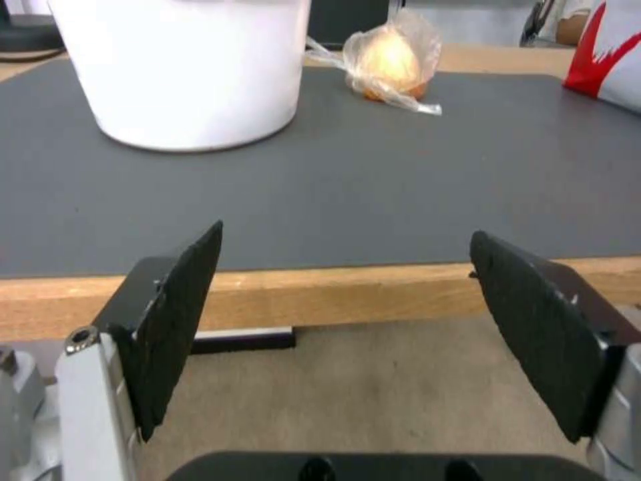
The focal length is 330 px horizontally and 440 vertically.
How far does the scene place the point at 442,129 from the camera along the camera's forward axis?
320 millimetres

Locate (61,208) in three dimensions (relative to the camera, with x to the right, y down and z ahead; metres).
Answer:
(-0.156, -0.015, 0.192)

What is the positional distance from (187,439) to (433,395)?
2.407 feet

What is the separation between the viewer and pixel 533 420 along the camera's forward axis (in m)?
0.97

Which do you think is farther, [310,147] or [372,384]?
[372,384]

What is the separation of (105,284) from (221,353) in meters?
1.00

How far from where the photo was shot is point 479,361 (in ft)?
3.65

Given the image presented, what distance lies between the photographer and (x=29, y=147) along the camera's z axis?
247 millimetres

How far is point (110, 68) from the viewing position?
8.42 inches

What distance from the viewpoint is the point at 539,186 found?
0.24 m

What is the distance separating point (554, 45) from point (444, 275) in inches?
86.38

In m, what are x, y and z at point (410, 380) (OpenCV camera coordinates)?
(0.292, 0.336, 1.042)

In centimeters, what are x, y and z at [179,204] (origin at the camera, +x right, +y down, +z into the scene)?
(-8.8, -1.7, 20.1)

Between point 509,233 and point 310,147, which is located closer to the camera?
point 509,233

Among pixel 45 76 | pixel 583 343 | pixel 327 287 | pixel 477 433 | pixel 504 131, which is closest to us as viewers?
pixel 583 343

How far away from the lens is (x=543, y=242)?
0.625 feet

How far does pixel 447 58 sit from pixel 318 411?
76.8 centimetres

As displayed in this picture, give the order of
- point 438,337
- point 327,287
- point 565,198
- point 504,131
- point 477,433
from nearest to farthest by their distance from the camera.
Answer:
point 327,287 < point 565,198 < point 504,131 < point 477,433 < point 438,337

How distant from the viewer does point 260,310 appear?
6.42 inches

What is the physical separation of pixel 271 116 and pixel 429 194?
13.5 centimetres

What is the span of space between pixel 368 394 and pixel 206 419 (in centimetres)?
48.7

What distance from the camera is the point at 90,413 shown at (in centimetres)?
6.1

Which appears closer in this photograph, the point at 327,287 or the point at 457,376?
the point at 327,287
